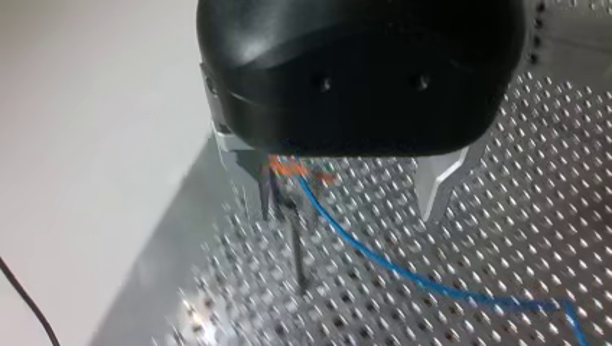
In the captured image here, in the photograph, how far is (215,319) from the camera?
1.111 feet

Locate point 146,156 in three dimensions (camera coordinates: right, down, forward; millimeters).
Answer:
(-158, -29, 423)

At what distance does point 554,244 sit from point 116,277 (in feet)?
1.185

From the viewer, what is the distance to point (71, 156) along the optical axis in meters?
0.423

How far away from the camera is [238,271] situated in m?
0.356

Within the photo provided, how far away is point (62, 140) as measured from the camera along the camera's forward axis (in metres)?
0.432

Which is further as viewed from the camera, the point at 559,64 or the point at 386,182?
the point at 559,64

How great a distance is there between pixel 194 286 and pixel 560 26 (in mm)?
487

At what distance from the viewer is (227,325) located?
1.102 ft

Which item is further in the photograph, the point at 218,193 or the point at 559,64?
the point at 559,64

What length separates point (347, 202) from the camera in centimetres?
38.2

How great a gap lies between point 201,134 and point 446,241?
0.829 feet

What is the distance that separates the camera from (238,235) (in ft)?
1.220

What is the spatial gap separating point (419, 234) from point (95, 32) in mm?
430

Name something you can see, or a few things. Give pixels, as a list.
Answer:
- post (298, 253)

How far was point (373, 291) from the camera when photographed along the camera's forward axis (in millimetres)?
346

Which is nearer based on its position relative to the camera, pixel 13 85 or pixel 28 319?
pixel 28 319

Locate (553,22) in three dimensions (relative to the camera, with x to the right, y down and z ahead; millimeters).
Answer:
(280, -190, 508)
